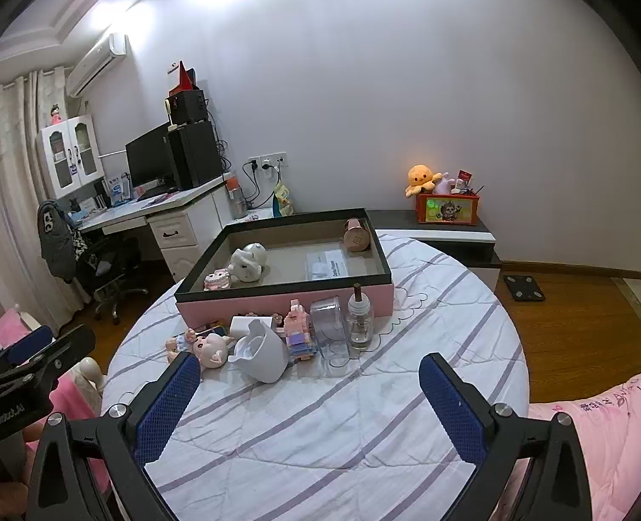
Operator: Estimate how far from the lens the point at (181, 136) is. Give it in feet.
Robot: 3.8 feet.
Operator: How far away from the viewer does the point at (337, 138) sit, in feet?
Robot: 4.4 feet.
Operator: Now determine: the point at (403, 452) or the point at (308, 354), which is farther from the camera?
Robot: The point at (308, 354).
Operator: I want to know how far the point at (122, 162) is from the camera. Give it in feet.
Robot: 5.5 feet.
